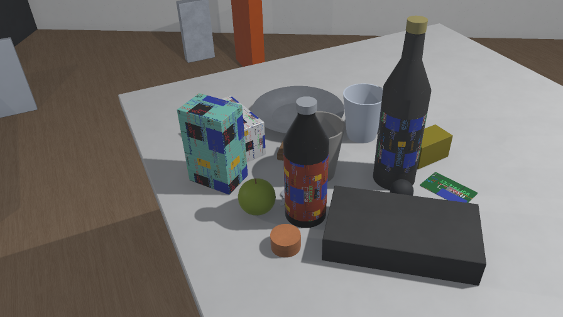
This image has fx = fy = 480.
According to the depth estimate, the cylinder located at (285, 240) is 73.7 cm from the camera.
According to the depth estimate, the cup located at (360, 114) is 93.0 cm from the camera.
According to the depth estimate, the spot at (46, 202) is 224.9 cm from the camera.
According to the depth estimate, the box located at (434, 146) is 89.5 cm from the camera.
